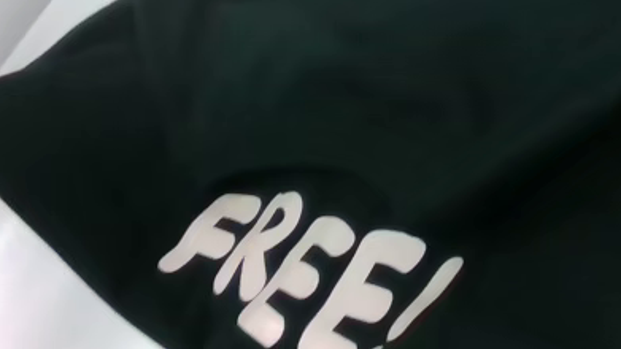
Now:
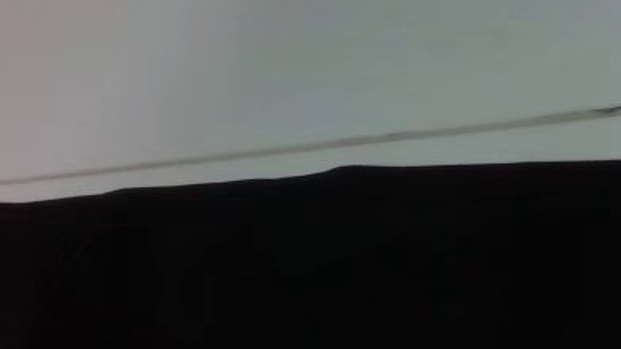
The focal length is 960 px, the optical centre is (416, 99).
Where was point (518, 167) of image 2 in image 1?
out of view
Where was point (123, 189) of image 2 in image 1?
out of view
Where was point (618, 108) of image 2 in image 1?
out of view
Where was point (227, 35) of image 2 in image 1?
out of view
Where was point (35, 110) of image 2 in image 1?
out of view
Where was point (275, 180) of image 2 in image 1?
out of view
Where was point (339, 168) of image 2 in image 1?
out of view
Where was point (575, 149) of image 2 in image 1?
out of view
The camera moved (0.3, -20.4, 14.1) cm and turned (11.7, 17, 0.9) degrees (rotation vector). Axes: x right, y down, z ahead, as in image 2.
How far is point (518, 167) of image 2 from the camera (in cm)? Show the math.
In image 1: out of view, so can't triangulate
Depth ~ 41.1 cm
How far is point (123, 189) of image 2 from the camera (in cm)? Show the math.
In image 1: out of view, so can't triangulate
Depth ~ 55.7 cm
